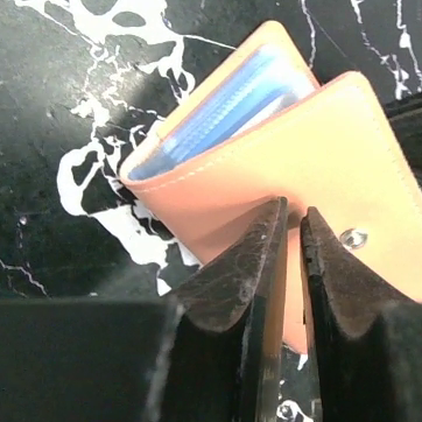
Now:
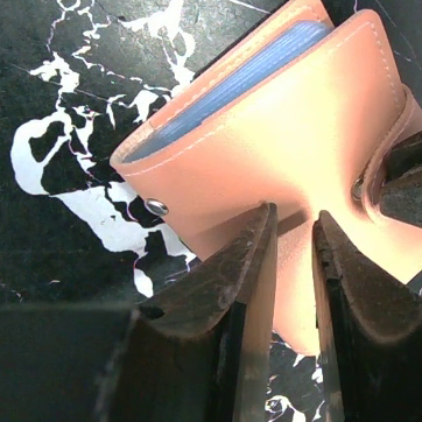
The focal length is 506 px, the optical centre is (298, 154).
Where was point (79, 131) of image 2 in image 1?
[109, 157]
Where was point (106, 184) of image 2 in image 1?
[132, 203]
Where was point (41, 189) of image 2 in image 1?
[81, 210]
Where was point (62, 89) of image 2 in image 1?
[95, 123]
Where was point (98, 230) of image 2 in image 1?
[127, 244]
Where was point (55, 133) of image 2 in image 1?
[91, 161]
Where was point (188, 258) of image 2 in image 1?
[201, 266]
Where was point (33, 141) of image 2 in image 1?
[74, 169]
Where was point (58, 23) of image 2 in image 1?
[92, 71]
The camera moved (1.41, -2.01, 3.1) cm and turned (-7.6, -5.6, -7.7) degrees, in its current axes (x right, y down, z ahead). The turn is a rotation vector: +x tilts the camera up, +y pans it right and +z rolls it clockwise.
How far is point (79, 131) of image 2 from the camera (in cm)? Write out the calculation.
In image 1: (109, 157)
Lens distortion: small
Without the rotation = (109, 157) rotated by (7.6, 5.6, 7.7) degrees = (167, 69)
Parallax in x = 167 − 79 = 88 px
Pixels from centre = 167 − 298 = -131 px
Depth = (focal length × move right − pixels from centre × move ahead) ÷ parallax = (506 × 1.41 − (-131) × 3.1) ÷ 88 = (713.46 − (-406.1)) ÷ 88 = 1119.56 ÷ 88 = 12.7 cm
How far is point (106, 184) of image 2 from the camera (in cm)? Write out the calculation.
In image 1: (132, 203)
Lens distortion: small
Without the rotation = (132, 203) rotated by (7.6, 5.6, 7.7) degrees = (185, 117)
Parallax in x = 185 − 106 = 79 px
Pixels from centre = 185 − 298 = -113 px
Depth = (focal length × move right − pixels from centre × move ahead) ÷ parallax = (506 × 1.41 − (-113) × 3.1) ÷ 79 = (713.46 − (-350.3)) ÷ 79 = 1063.76 ÷ 79 = 13.5 cm
